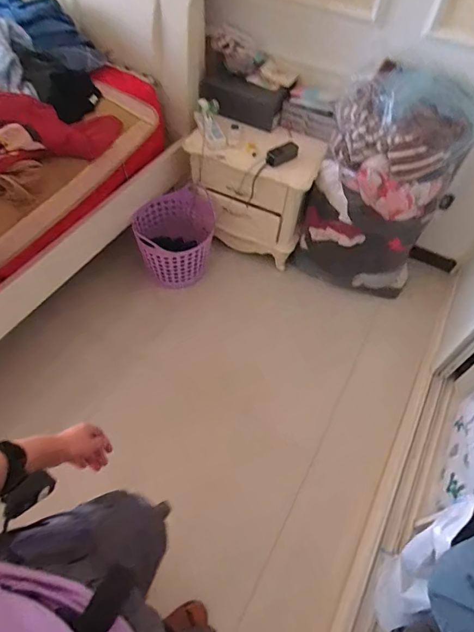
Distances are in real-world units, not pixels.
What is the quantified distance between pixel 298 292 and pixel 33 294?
3.754 feet

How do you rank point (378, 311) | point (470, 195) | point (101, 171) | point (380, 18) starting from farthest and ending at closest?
point (378, 311)
point (470, 195)
point (380, 18)
point (101, 171)

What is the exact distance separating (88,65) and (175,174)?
52.0cm

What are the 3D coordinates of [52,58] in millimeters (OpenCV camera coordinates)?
(-700, -976, 1588)

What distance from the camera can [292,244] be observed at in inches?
76.48

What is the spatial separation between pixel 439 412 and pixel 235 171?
1225mm

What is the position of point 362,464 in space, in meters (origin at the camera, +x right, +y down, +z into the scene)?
(0.585, 0.696, 1.971)

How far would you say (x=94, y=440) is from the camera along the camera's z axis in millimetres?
707

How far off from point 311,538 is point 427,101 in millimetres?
1850

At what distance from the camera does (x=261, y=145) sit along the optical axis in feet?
5.516

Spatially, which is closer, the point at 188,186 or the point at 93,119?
the point at 93,119

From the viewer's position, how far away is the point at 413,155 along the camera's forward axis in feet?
4.782

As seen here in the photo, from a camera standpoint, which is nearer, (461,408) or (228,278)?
(461,408)

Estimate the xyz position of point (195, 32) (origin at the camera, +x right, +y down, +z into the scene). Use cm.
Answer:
(-17.4, -117.1, 174.8)

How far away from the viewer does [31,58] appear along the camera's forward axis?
1.324m

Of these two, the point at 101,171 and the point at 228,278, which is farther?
the point at 228,278

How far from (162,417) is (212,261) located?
799 mm

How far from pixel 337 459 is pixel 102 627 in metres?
1.790

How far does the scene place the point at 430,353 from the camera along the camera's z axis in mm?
1736

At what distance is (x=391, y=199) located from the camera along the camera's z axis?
63.20 inches

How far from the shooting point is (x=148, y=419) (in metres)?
2.040

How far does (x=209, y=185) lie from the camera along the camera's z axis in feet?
5.910

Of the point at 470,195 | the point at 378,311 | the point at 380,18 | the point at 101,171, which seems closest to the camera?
the point at 101,171
